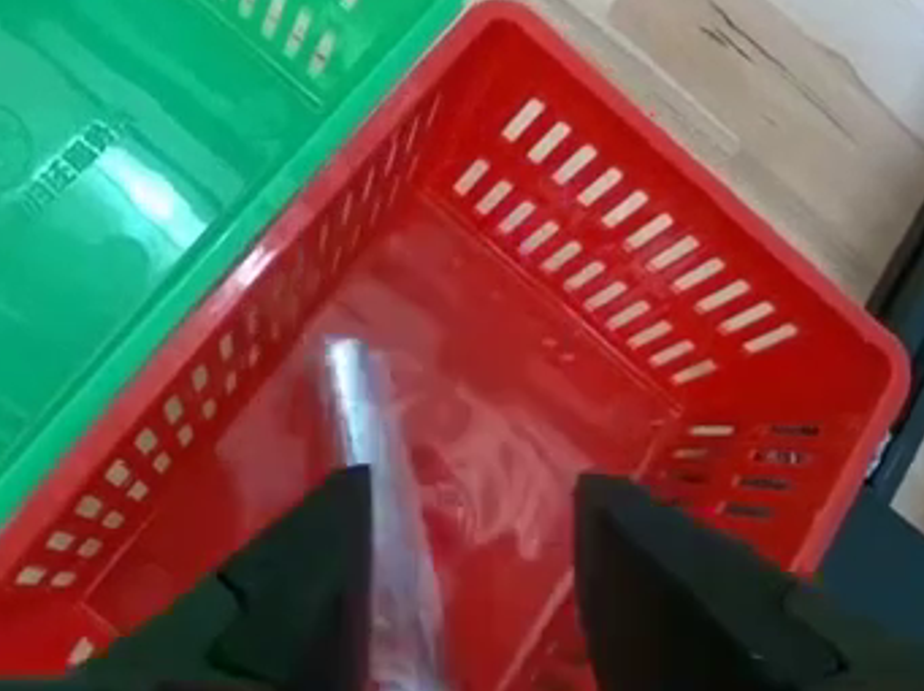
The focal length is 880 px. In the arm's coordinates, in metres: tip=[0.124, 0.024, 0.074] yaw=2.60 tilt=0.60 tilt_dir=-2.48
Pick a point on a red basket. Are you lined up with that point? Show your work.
Red basket: at (662, 372)
Going straight down, the gripper lands at: (342, 507)
Offset right in the picture ≈ 0.076 m
Offset up in the picture ≈ 0.032 m
Picture right, in the arm's axes = (cos(yaw), sin(yaw)) = (cos(2.60), sin(2.60)) = (-0.857, 0.516)
Picture up, in the arm's axes = (-sin(yaw), cos(yaw)) = (-0.516, -0.857)
Move = offset right * picture right + offset up * picture up = 0.076 * (-0.857, 0.516) + 0.032 * (-0.516, -0.857) = (-0.082, 0.012) m
New position = tip + move = (0.124, 0.024) + (-0.082, 0.012) = (0.042, 0.036) m
Distance to move = sqrt((-0.082)^2 + 0.012^2) = 0.083 m
Lined up (within 0.02 m)? 0.083 >= 0.02, so no
